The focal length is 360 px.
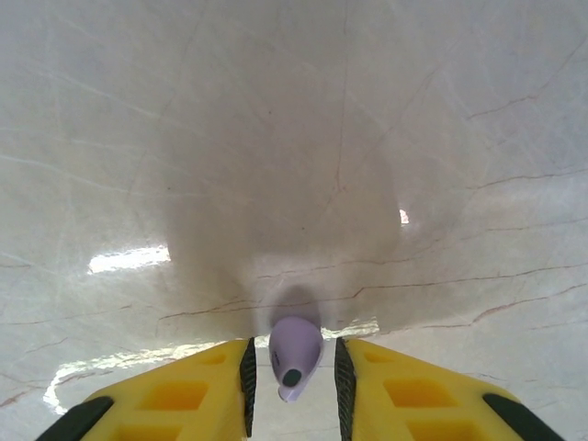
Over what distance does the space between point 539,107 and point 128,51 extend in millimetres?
76

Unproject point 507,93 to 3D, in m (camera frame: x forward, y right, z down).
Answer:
(0.067, 0.041, -0.024)

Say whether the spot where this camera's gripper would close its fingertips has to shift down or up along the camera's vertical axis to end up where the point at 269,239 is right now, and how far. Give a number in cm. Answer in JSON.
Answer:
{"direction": "up", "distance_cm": 3.1}

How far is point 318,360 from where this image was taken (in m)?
0.090

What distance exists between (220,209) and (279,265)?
2.0 cm

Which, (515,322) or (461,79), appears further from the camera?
(515,322)

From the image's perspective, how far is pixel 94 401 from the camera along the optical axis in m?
0.061

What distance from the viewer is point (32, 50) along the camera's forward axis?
2.34 inches

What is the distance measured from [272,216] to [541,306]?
77 millimetres

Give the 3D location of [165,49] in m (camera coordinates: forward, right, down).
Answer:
(0.060, -0.021, -0.029)

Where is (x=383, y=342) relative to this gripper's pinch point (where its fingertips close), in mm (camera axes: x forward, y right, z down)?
(7, 24, -2)

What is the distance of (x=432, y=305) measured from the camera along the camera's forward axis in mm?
93

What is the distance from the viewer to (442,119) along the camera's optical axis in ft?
0.225

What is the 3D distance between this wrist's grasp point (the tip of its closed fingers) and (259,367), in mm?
16

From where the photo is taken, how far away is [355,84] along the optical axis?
6.5cm

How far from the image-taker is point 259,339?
97 mm

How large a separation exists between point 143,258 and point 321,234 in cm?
4.1

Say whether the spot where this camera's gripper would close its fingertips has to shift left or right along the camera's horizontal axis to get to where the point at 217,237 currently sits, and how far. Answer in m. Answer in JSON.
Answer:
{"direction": "left", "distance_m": 0.017}

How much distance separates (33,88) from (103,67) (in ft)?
0.044

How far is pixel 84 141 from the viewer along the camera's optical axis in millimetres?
68

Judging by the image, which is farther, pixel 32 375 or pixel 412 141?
pixel 32 375

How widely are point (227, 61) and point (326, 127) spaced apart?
0.021 meters

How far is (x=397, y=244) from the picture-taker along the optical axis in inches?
3.27

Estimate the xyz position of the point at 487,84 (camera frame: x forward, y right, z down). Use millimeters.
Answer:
(66, 36, -25)

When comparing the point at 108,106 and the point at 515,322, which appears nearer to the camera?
the point at 108,106
